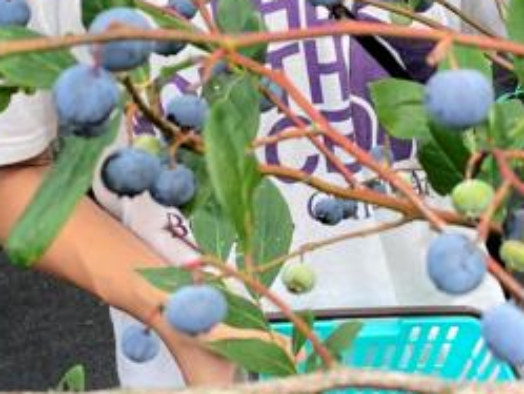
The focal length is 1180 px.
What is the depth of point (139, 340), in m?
0.863
